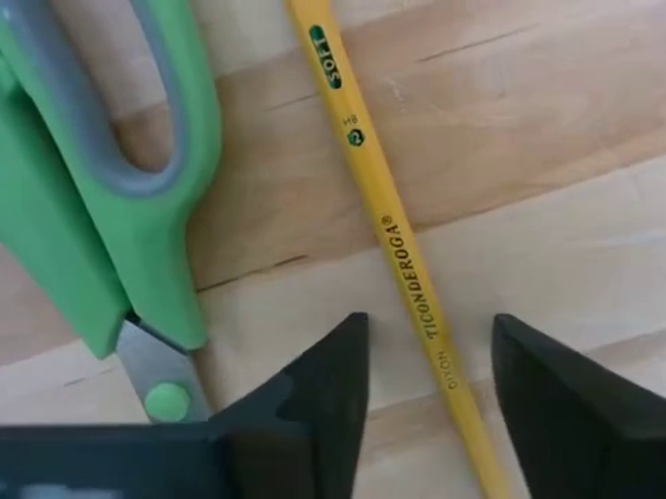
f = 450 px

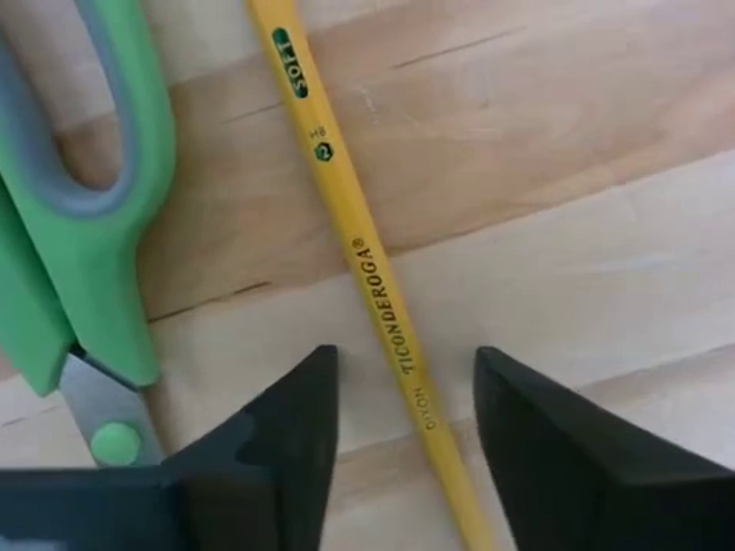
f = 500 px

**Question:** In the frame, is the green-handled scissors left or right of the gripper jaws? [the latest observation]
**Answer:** left

